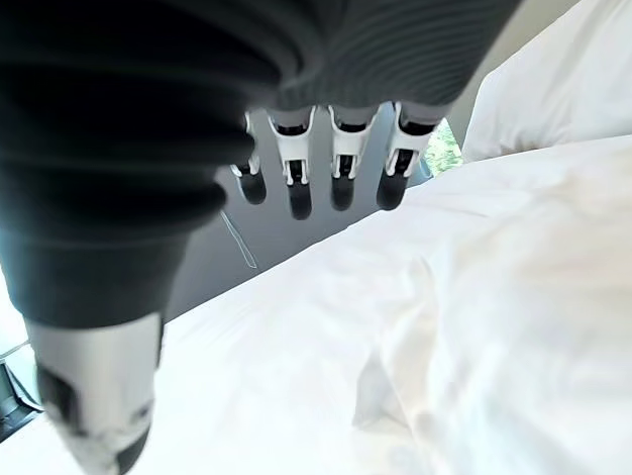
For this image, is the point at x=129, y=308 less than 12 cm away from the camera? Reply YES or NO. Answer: YES
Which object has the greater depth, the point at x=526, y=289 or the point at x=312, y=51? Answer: point at x=526, y=289
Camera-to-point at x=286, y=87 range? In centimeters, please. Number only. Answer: 7.0
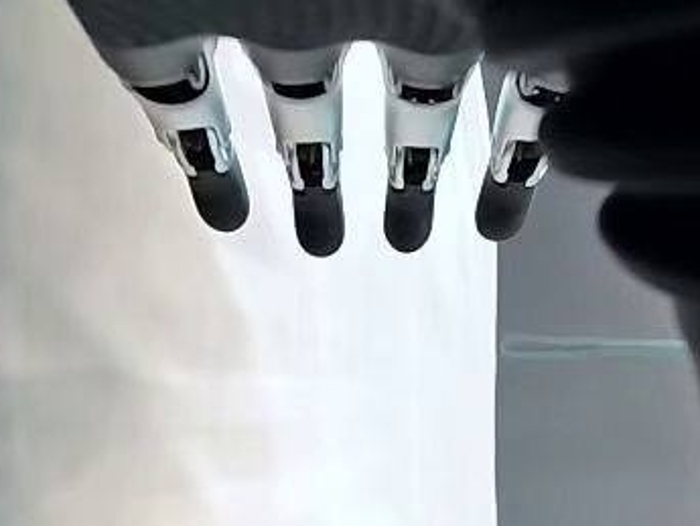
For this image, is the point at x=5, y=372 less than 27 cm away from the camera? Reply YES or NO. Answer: YES
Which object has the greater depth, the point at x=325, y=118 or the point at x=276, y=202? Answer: point at x=276, y=202
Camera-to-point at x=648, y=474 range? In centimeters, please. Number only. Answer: 119.9
